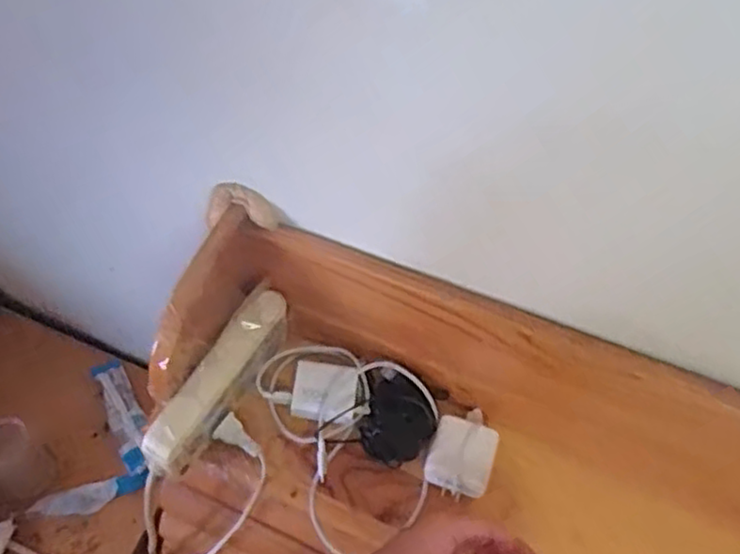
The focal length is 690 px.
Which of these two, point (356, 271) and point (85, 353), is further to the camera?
point (85, 353)

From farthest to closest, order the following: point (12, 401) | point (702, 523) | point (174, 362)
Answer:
point (12, 401) > point (702, 523) > point (174, 362)

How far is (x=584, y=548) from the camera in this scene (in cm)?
60.5

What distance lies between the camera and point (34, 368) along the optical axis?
100.2 centimetres

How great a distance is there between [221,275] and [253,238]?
4.0cm

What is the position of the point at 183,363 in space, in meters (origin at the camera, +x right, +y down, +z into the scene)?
(-0.147, 0.069, 0.539)

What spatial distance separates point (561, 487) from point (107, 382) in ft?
2.197

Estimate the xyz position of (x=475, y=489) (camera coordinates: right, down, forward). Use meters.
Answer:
(0.090, 0.182, 0.594)

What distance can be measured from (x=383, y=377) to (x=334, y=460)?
0.280 ft

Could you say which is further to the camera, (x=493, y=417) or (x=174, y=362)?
(x=493, y=417)

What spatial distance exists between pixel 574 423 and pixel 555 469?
0.147 ft

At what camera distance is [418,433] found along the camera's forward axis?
0.607m

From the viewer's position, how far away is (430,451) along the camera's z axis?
603mm

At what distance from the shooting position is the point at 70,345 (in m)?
1.029

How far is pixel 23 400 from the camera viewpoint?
97.1 centimetres

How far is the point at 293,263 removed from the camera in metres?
0.578

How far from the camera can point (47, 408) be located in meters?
0.965

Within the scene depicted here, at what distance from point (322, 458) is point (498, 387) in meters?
0.167

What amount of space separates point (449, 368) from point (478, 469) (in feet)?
0.289

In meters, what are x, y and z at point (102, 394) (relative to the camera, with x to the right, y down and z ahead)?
(-0.389, 0.172, 0.986)

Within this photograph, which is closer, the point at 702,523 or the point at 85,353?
the point at 702,523

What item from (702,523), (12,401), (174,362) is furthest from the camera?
(12,401)

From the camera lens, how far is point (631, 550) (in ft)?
1.957
